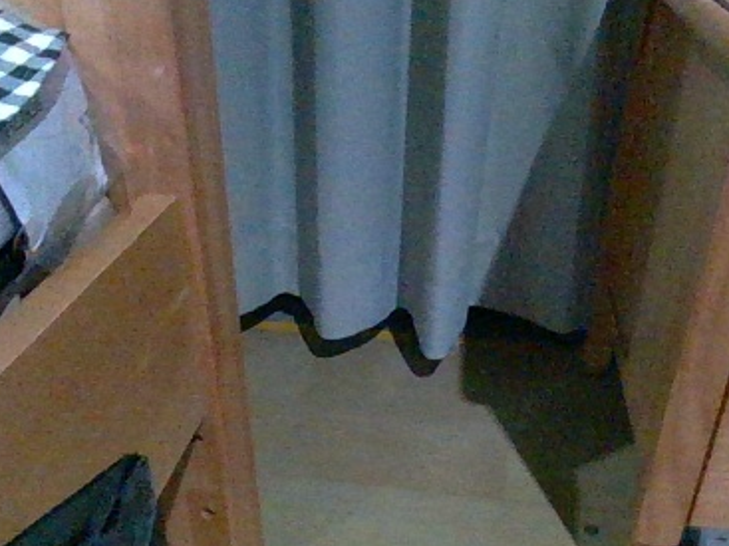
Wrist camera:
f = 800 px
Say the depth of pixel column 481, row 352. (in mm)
993 mm
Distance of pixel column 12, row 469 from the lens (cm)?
30.8 cm
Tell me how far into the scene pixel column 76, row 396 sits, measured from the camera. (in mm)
355 mm
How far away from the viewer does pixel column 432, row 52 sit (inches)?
31.9 in
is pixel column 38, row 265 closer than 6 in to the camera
no
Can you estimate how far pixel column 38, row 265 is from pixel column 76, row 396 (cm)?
7.3 cm
